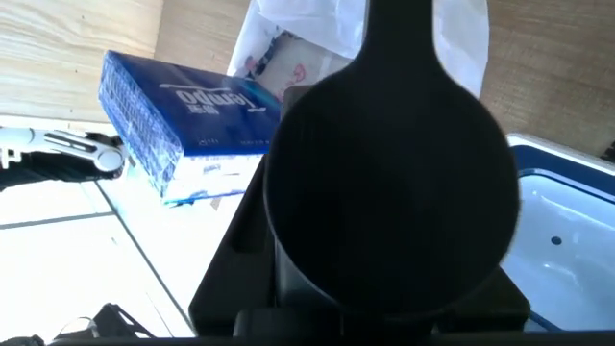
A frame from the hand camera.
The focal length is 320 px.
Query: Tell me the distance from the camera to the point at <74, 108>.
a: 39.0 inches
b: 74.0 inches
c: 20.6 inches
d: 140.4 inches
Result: c: 20.6 inches
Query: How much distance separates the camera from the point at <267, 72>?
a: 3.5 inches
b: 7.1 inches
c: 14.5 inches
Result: c: 14.5 inches
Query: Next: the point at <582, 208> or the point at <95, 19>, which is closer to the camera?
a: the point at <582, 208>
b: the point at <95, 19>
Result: a: the point at <582, 208>
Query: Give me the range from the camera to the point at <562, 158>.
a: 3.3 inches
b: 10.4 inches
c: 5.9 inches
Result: c: 5.9 inches
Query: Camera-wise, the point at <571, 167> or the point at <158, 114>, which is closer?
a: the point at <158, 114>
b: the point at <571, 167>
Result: b: the point at <571, 167>
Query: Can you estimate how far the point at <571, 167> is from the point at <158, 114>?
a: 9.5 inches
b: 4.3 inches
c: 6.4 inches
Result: a: 9.5 inches
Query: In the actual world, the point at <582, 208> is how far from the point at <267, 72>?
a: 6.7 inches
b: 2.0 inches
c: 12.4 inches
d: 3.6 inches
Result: c: 12.4 inches
